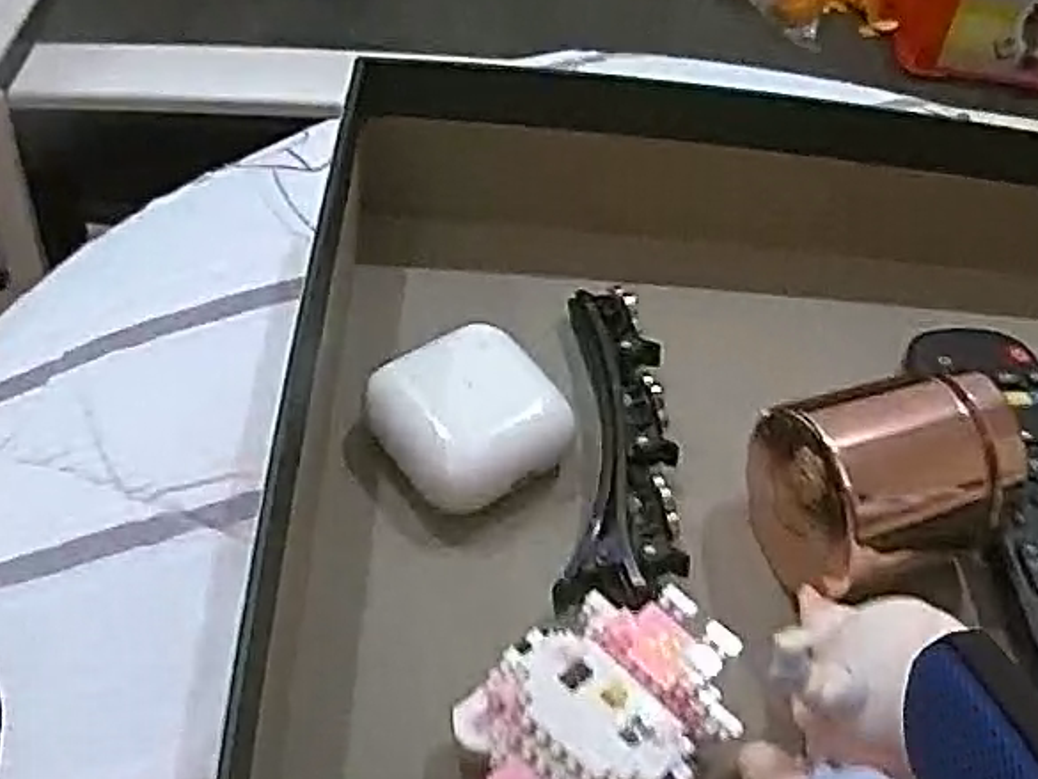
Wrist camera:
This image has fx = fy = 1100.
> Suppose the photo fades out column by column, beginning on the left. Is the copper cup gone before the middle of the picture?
No
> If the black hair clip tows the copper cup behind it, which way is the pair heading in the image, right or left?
Left
